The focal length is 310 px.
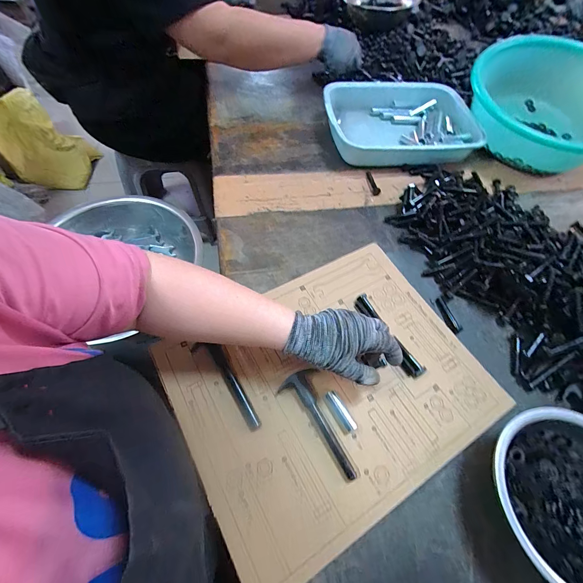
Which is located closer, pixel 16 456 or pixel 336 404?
pixel 16 456

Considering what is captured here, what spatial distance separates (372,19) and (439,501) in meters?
1.108

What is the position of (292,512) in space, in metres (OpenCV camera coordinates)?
(0.001, 0.233, 0.323)

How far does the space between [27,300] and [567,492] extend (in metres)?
0.553

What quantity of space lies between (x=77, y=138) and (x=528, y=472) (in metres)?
2.357

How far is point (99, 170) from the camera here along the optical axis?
5.771ft

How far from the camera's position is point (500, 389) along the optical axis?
0.410 metres

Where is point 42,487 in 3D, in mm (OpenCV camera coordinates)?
(-134, 106, 165)

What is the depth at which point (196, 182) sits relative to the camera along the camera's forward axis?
1.196 m

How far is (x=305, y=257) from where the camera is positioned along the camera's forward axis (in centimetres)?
51.7

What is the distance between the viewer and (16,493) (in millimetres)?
155

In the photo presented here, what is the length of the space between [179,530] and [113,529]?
0.040 m

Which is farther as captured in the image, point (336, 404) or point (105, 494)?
point (336, 404)

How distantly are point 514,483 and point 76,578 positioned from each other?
1.349 ft

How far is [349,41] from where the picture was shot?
0.699 m

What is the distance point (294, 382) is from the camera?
37.9 cm

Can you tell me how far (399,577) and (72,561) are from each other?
1.012ft

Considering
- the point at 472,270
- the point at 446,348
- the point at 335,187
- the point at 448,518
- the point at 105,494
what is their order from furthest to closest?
the point at 335,187
the point at 472,270
the point at 446,348
the point at 448,518
the point at 105,494

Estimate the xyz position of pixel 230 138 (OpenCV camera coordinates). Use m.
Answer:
(-0.135, -0.338, 0.678)

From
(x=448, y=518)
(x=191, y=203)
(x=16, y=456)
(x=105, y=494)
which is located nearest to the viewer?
(x=16, y=456)

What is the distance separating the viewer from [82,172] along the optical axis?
5.871 ft

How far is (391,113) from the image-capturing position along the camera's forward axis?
2.431 feet

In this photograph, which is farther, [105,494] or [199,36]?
[199,36]
